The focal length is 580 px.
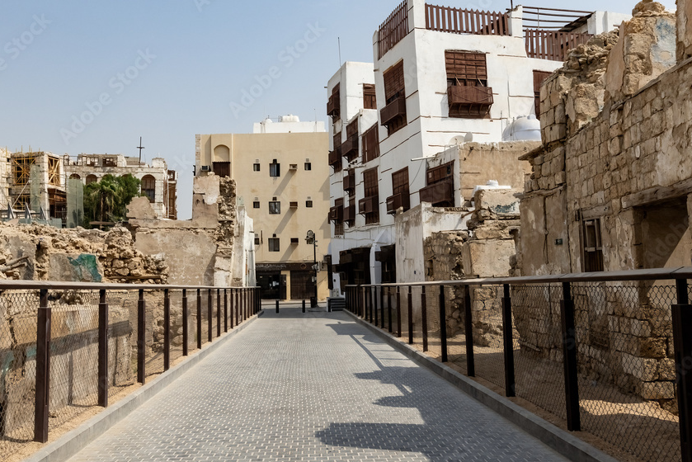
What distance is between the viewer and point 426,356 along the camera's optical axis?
1008 centimetres

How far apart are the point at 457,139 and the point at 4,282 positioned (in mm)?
29194

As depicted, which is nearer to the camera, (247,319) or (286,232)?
(247,319)

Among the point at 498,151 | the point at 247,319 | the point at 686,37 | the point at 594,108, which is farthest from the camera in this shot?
the point at 498,151

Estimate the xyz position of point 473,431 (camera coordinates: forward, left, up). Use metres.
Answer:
(5.58, -1.22, -1.92)

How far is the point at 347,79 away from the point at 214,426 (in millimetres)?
43818

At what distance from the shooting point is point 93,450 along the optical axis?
508 centimetres

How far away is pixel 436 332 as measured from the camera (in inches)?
472

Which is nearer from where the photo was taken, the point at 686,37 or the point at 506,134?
the point at 686,37

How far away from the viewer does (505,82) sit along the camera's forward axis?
33927 mm

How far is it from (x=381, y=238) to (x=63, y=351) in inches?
1105

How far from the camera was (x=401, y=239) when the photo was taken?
78.8 ft

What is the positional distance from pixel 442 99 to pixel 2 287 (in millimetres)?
30885

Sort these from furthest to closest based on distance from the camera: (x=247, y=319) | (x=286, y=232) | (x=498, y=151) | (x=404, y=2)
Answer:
(x=286, y=232) → (x=404, y=2) → (x=498, y=151) → (x=247, y=319)

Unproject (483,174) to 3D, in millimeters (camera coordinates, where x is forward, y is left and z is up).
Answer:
(27369, -6430, 2642)

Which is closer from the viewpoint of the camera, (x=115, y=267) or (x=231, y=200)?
(x=115, y=267)

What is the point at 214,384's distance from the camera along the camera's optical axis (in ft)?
27.8

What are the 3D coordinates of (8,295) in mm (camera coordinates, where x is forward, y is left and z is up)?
(6735, 4007, -769)

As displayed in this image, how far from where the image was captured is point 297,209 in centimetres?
5673

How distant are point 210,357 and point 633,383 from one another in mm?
7638

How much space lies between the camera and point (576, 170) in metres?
8.91

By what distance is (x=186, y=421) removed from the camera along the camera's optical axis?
6114 millimetres

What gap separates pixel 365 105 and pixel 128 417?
41.5 m
